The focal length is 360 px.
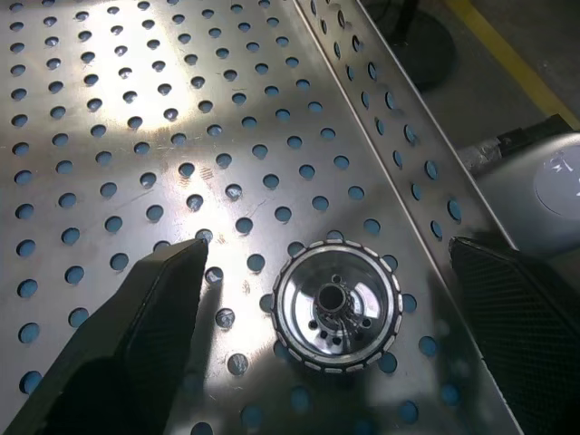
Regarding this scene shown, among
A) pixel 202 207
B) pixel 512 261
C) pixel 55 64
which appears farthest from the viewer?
pixel 55 64

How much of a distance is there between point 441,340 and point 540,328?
0.166 feet

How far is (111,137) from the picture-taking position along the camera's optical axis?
0.142 meters

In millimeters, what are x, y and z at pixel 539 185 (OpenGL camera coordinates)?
(202, 28, -285)

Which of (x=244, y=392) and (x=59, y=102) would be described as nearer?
(x=244, y=392)

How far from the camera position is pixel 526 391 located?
0.070 metres

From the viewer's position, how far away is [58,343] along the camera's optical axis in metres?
0.108

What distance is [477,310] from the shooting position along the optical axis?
3.54 inches

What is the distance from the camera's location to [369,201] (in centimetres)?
13.4

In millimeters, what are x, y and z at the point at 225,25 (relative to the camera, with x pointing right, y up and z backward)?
(-33, 96, -172)

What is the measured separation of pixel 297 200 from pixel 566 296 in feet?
0.282

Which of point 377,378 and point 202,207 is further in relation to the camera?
point 202,207

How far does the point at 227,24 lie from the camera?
17.3cm

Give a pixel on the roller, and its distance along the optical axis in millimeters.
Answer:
(337, 305), 94 millimeters

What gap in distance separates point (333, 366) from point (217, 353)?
0.128 ft

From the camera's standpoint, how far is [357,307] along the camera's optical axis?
0.315 ft

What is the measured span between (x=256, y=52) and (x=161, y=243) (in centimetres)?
10.1

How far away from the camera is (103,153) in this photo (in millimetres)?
138
